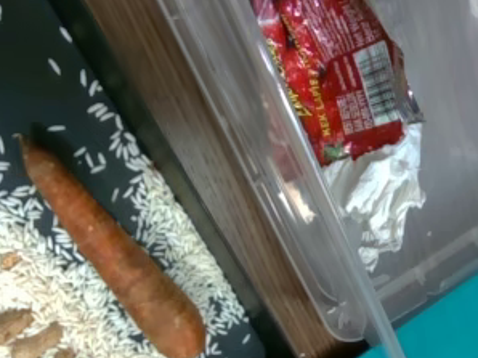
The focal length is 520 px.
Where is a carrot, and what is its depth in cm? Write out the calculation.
Location: (114, 249)
Edge pixels: (19, 144), (198, 354)
Span in the image = sqrt((198 - 19)^2 + (354 - 144)^2) = 276 px
Real span: about 12.3 cm
Depth = focal length * real span / span in the image = 520 * 12.3 / 276 = 23.2 cm
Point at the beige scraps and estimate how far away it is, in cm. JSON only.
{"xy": [7, 326], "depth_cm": 23.9}
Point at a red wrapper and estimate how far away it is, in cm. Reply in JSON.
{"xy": [331, 50], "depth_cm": 22.1}
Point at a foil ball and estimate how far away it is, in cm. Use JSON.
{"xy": [382, 193], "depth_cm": 25.1}
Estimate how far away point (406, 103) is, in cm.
23.0
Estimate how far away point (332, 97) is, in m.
0.227
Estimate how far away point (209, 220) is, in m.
0.263
